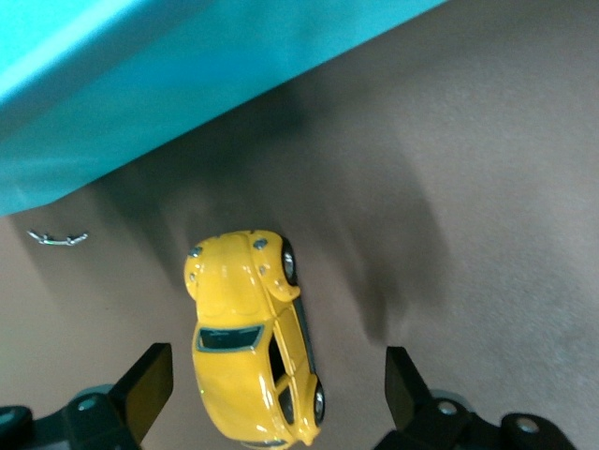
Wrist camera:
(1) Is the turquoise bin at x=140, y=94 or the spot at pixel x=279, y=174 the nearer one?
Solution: The turquoise bin at x=140, y=94.
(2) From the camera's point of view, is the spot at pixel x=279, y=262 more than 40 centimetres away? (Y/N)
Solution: N.
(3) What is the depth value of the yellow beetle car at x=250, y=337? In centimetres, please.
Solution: 14.6 centimetres.
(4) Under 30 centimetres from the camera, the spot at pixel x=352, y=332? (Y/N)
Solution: Y.
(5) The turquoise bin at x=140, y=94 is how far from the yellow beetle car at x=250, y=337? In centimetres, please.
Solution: 9.6 centimetres.
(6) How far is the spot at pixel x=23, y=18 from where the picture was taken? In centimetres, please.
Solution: 17.5 centimetres.
